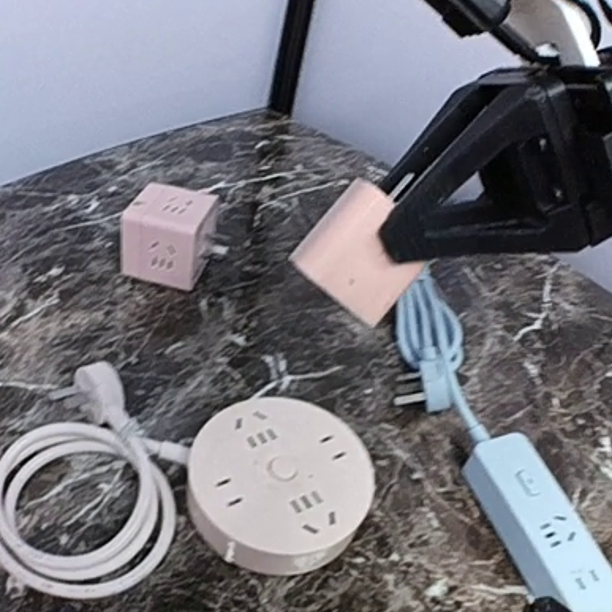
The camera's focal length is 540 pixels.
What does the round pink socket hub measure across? around 0.099 metres
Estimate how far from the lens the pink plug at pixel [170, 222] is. around 0.379 metres
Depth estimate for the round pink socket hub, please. around 0.282 metres
